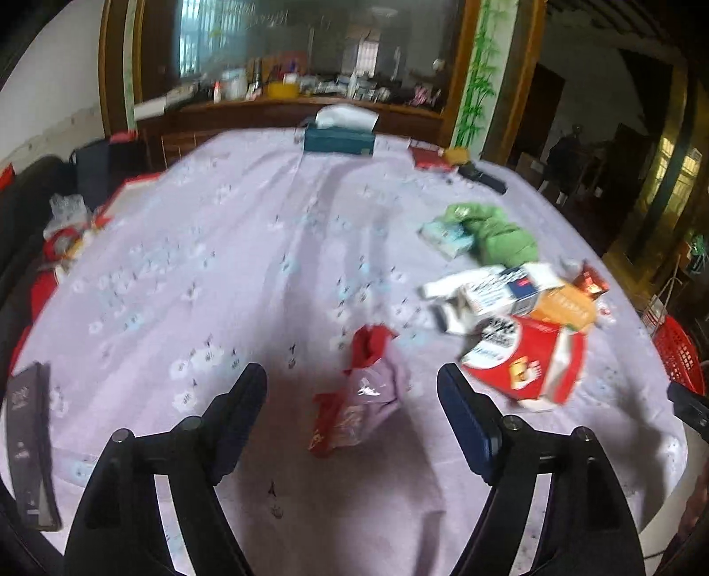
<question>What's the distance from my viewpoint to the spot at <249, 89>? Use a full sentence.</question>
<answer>The z-distance from the camera to the spot at <249, 89> is 73.0 cm.</answer>
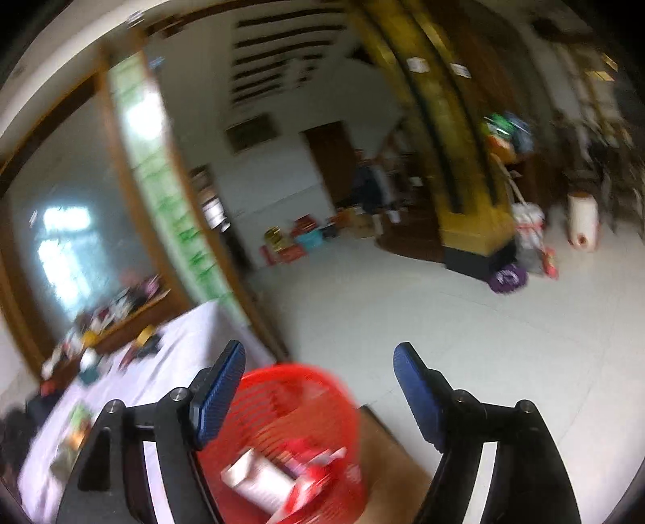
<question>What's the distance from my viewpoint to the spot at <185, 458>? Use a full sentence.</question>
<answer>The z-distance from the camera to the spot at <185, 458> is 4.3 cm.</answer>
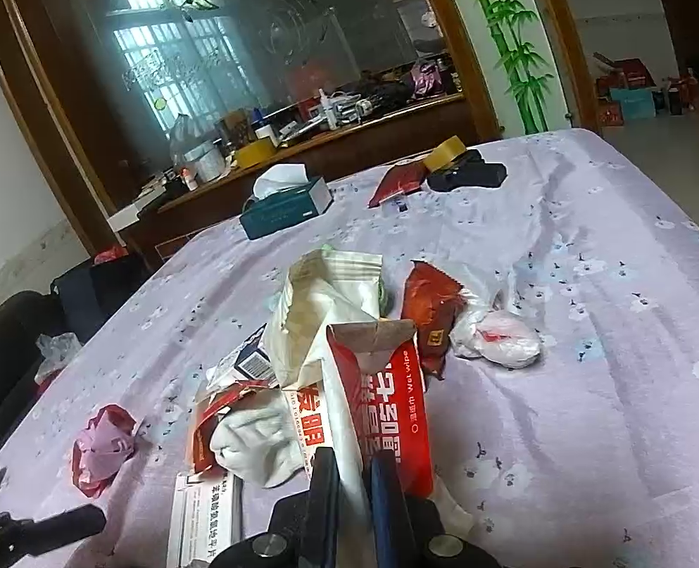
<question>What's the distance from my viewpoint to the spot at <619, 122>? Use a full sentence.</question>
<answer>The z-distance from the camera to the spot at <619, 122> is 311.8 cm.</answer>
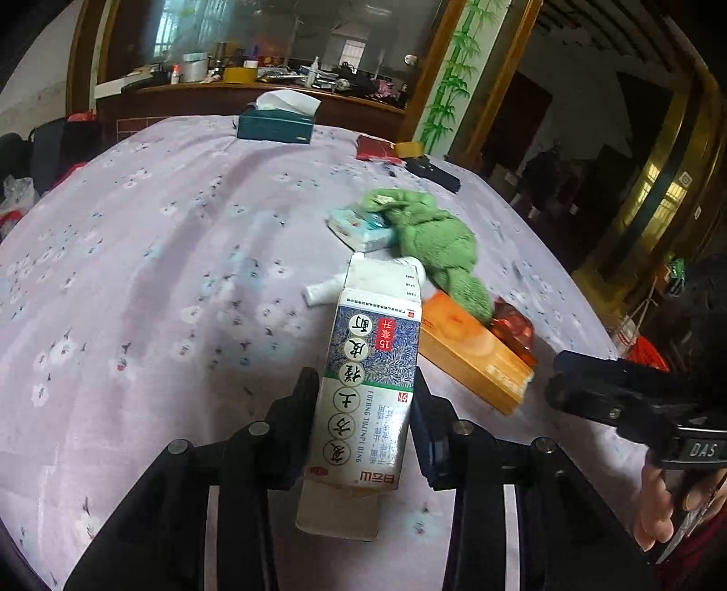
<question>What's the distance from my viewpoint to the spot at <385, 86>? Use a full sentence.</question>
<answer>The z-distance from the camera to the spot at <385, 86> is 71.3 cm.</answer>
